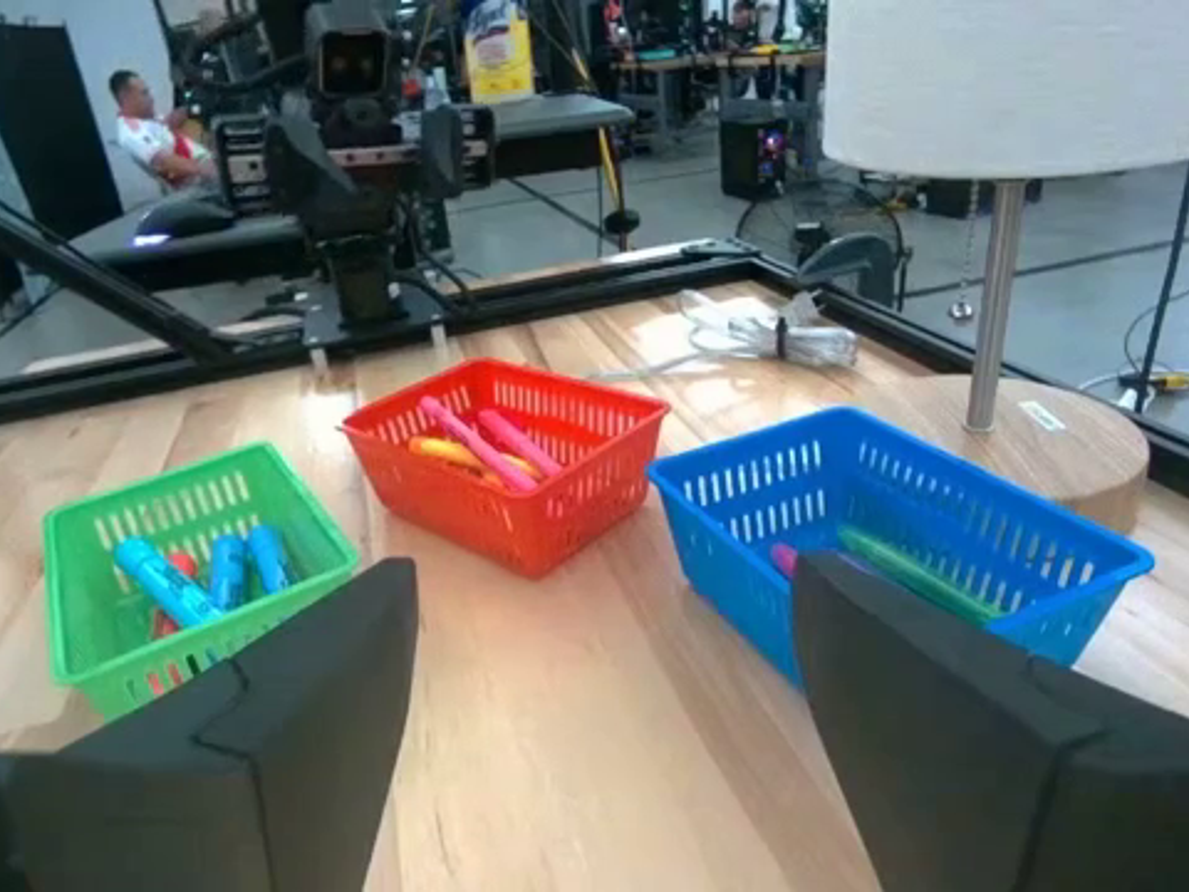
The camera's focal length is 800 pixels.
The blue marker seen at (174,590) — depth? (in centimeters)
36.6 centimeters

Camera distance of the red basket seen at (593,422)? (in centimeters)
45.2 centimeters

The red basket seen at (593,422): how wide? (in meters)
0.170 meters

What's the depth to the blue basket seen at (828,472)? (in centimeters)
38.7 centimeters

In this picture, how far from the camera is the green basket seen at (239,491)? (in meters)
0.429 meters

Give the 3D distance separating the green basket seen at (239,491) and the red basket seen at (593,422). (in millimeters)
196 millimeters

